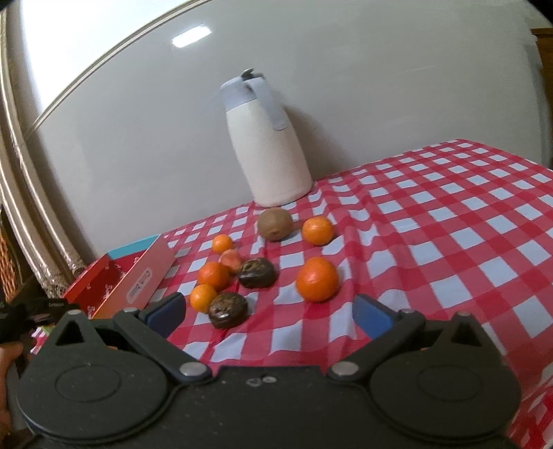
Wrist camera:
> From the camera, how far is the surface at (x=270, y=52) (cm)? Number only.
46.8
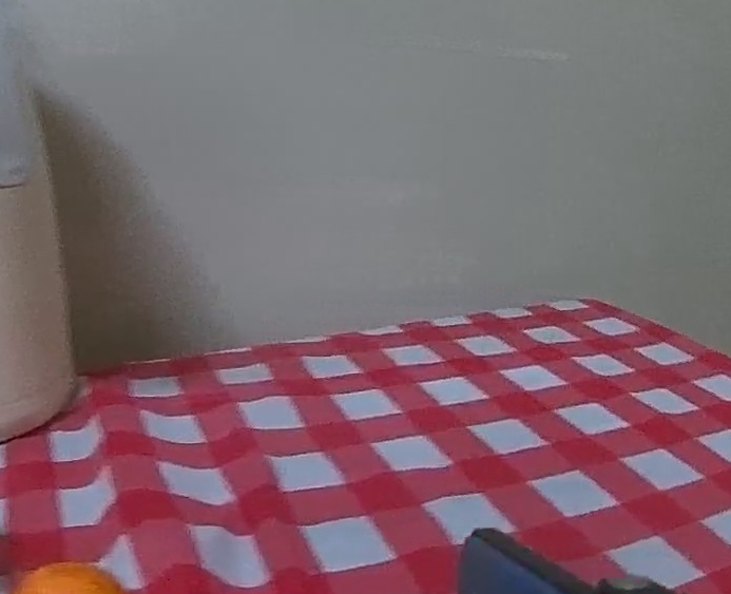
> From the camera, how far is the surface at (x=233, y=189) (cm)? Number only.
52.2
